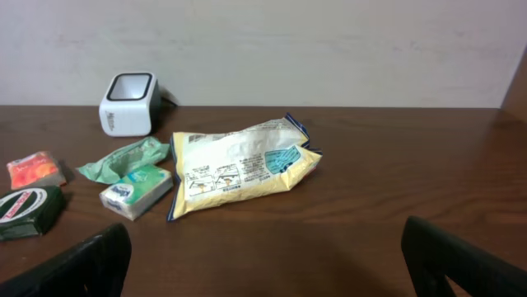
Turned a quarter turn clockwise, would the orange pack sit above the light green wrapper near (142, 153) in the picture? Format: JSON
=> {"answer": "yes"}
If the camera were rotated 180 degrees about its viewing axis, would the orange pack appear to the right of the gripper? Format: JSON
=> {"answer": "yes"}
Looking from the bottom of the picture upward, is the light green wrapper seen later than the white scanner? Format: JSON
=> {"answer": "no"}
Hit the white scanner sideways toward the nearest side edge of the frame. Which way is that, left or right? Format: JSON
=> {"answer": "left"}
